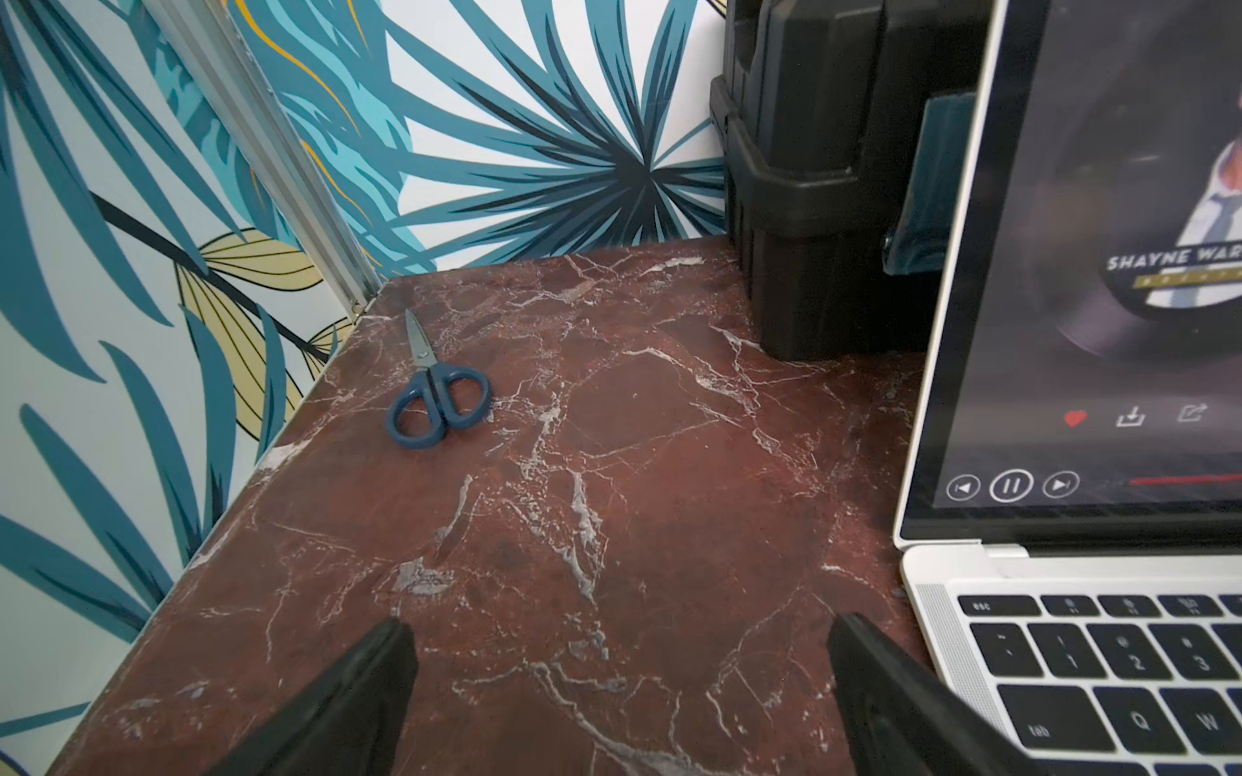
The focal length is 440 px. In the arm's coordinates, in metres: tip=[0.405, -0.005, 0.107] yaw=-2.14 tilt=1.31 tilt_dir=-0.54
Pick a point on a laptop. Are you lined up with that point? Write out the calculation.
Laptop: pixel (1067, 535)
Where the gripper would land, going straight down: (649, 740)
Error right in the picture ~ 0.173 m
Error up in the picture ~ 0.055 m
Picture right, in the arm's axes = (cos(yaw), sin(yaw)) = (cos(-2.14), sin(-2.14)) = (-0.539, -0.842)
Picture up, in the arm's axes = (-sin(yaw), cos(yaw)) = (0.842, -0.539)
Move = error right * picture right + error up * picture up = 0.173 * (-0.539, -0.842) + 0.055 * (0.842, -0.539) = (-0.047, -0.175) m
New position = tip + move = (0.405, -0.005) + (-0.047, -0.175) = (0.358, -0.180) m
Length of the move = sqrt((-0.047)**2 + (-0.175)**2) = 0.181 m
Lined up (within 0.02 m)? 0.181 >= 0.02, so no
